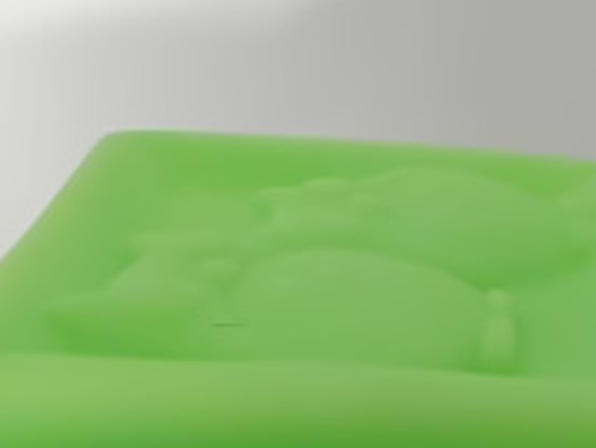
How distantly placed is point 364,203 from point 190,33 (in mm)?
85

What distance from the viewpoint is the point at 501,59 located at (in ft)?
0.570

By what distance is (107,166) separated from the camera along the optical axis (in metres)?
0.104

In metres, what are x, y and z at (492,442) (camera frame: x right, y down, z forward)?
(0.013, 0.015, 0.074)

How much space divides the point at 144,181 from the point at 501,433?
1.70 inches

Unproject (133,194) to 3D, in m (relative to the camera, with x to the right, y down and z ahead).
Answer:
(-0.015, -0.003, 0.099)

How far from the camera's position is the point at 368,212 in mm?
97

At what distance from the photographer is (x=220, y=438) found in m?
0.074

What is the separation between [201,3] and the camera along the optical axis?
174 millimetres

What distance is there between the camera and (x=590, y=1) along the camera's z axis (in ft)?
0.556

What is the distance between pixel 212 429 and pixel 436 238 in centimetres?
3.0

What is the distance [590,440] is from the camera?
0.074m

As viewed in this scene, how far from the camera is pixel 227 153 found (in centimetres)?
10.8

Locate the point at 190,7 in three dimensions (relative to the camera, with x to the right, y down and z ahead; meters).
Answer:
(-0.017, -0.034, 0.174)

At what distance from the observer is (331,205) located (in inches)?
3.87

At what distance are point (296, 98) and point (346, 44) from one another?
0.012 metres
